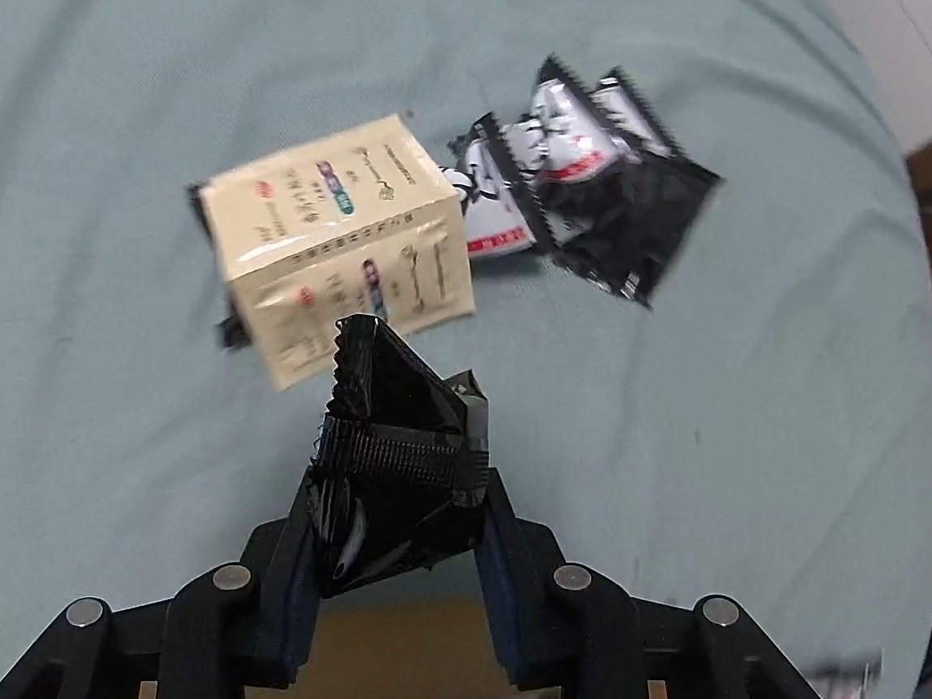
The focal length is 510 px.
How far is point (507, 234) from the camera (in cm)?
17.2
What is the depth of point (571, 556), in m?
0.186
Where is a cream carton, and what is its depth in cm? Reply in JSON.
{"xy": [337, 236], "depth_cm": 15.1}
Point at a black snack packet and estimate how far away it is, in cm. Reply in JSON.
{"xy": [394, 448], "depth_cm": 9.9}
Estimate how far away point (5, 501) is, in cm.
14.1
